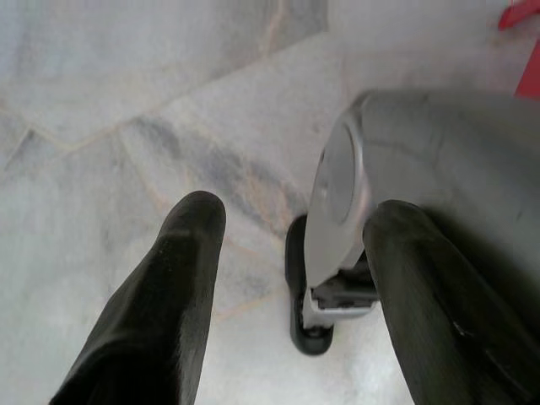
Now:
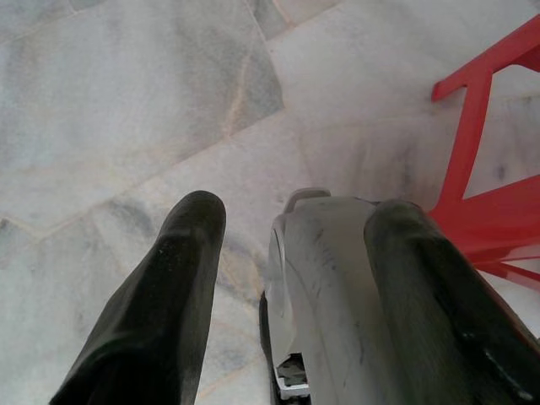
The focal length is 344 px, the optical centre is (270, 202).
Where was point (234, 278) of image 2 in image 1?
[261, 208]
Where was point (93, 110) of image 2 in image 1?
[121, 17]
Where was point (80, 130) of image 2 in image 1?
[107, 39]
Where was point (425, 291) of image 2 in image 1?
on the gripper
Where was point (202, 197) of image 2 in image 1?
on the gripper
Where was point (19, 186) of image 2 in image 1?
[45, 97]
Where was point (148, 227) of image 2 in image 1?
[175, 148]
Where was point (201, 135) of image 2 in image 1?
[235, 53]
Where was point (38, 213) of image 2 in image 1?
[65, 126]
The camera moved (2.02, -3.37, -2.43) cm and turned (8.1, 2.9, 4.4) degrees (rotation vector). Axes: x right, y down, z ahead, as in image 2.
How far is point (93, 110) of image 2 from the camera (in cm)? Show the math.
In image 1: (121, 17)
Lens distortion: small
Without the rotation = (121, 17) rotated by (-8.1, -2.9, -4.4) degrees = (98, 84)
Disparity in y = 84 − 110 = -26 px
Pixels from centre = 84 − 202 = -118 px
Depth = (focal length × move down − pixels from centre × move ahead) / disparity = (344 × (-3.37) − (-118) × (-2.43)) / (-26) = (-1159.28 − 286.74) / (-26) = -1446.02 / (-26) = 55.6 cm
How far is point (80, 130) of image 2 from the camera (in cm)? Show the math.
In image 1: (107, 39)
Lens distortion: small
Without the rotation = (107, 39) rotated by (-8.1, -2.9, -4.4) degrees = (84, 105)
Disparity in y = 105 − 130 = -25 px
Pixels from centre = 105 − 202 = -97 px
Depth = (focal length × move down − pixels from centre × move ahead) / disparity = (344 × (-3.37) − (-97) × (-2.43)) / (-25) = (-1159.28 − 235.71) / (-25) = -1394.99 / (-25) = 55.8 cm
